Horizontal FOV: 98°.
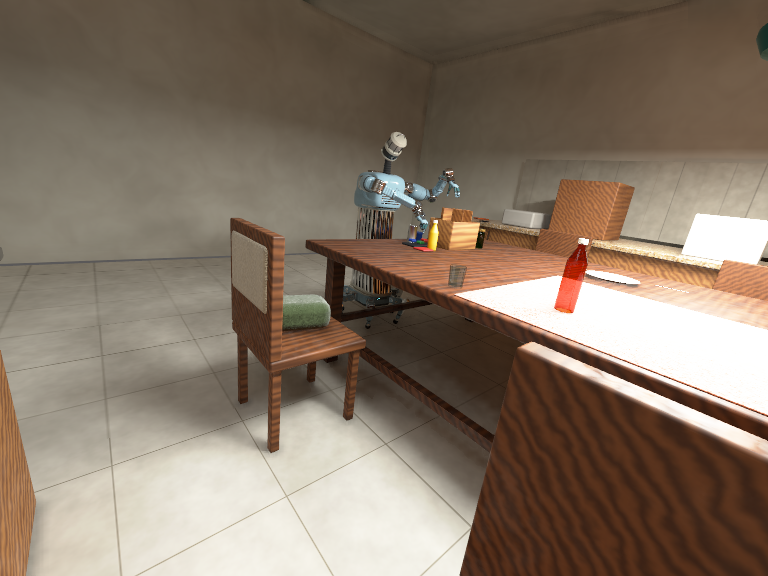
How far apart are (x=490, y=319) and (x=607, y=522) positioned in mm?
749

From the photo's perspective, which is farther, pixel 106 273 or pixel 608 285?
pixel 106 273

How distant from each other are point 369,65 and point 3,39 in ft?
13.501

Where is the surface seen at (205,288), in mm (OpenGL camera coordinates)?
(-1795, -5, -3354)

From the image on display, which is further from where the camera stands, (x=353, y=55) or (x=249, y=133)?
(x=353, y=55)

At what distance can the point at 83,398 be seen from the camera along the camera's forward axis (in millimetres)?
1656

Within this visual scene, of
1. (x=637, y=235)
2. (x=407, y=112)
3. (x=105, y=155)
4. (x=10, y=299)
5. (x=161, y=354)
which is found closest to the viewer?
(x=161, y=354)

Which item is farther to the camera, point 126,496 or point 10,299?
point 10,299

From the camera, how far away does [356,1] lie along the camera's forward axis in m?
4.267

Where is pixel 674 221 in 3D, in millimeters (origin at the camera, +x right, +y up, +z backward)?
(3185, 729, -3657)

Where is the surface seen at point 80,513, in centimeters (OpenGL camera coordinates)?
(-102.6, -76.2, -112.7)

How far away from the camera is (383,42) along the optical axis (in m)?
5.303

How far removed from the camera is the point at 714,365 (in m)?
0.915

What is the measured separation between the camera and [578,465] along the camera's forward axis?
45.1 centimetres

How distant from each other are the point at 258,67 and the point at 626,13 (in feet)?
14.575

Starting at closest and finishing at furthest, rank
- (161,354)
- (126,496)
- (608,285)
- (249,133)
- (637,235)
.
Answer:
1. (126,496)
2. (608,285)
3. (161,354)
4. (637,235)
5. (249,133)

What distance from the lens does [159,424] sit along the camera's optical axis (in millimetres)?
1550

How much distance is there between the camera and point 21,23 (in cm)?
300.4

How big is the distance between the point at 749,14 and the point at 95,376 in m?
6.094

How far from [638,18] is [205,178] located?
547.5 cm

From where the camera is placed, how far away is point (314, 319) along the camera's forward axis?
1.598 m

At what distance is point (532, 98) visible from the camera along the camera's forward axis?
4781 millimetres

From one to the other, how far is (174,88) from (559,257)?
4.466m
